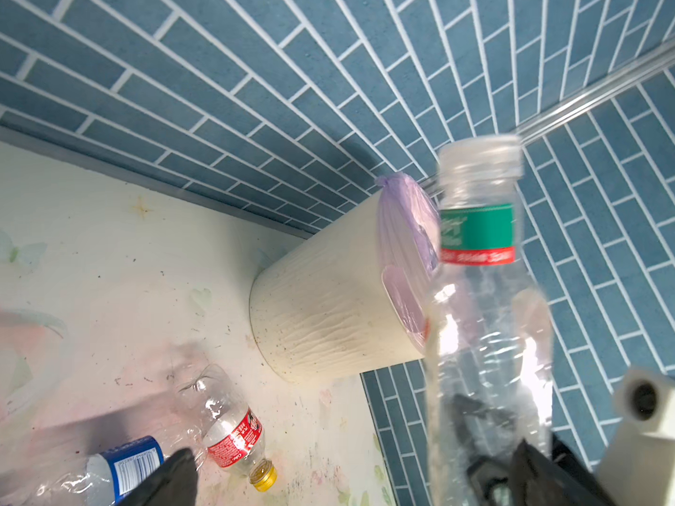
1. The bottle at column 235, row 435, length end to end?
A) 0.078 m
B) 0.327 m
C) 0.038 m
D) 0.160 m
D
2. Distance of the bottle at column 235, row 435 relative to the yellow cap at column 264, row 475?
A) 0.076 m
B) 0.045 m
A
